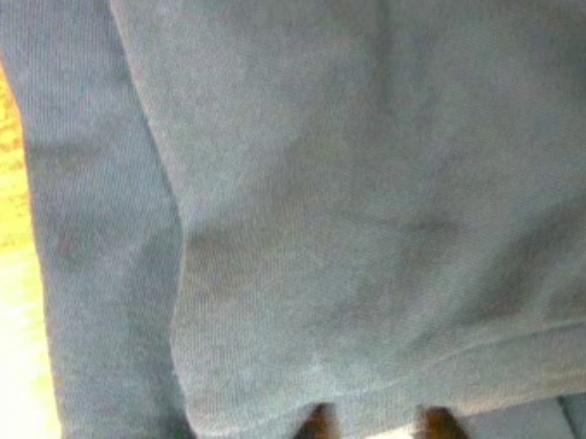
Checking: how far is point (272, 218) from point (37, 260)? Answer in meters. A rough figure will do.
0.07 m
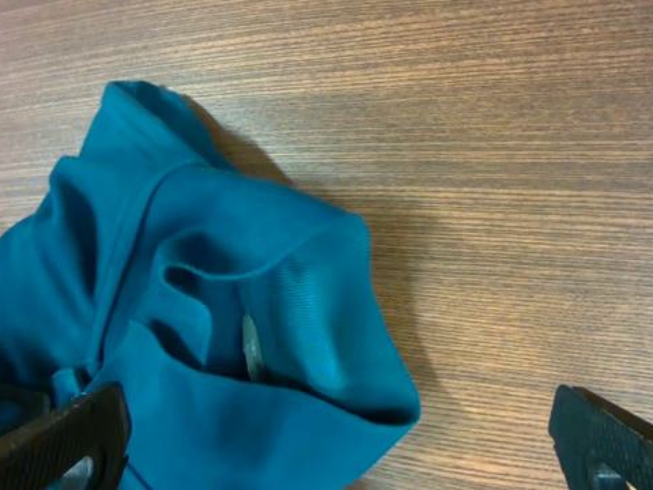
Checking: how far is point (373, 120) from point (563, 438)? Answer in meters. A rough figure will do.
0.19 m
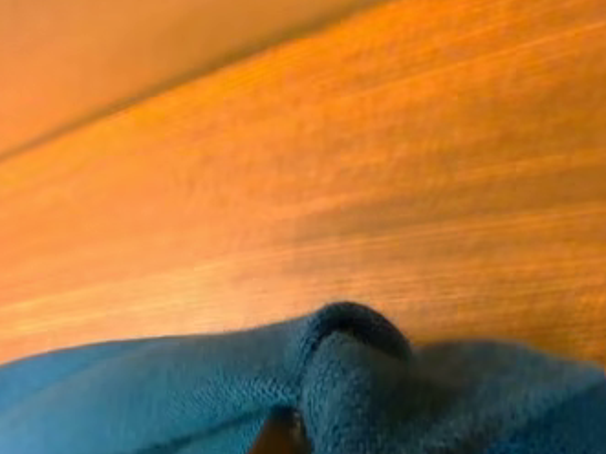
Checking: how far is point (460, 290) from point (365, 194)? Answer in meters. A rough figure will do.
0.05 m
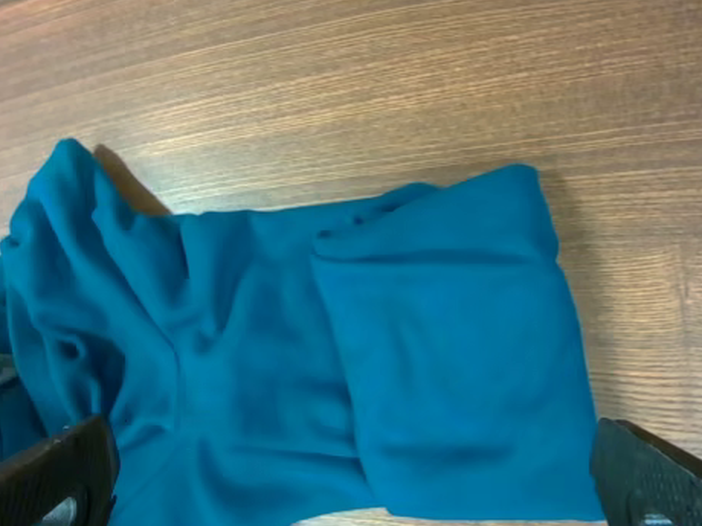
Checking: how far is point (374, 28) from point (226, 511)? Answer in meters. A rough figure will do.
0.33 m
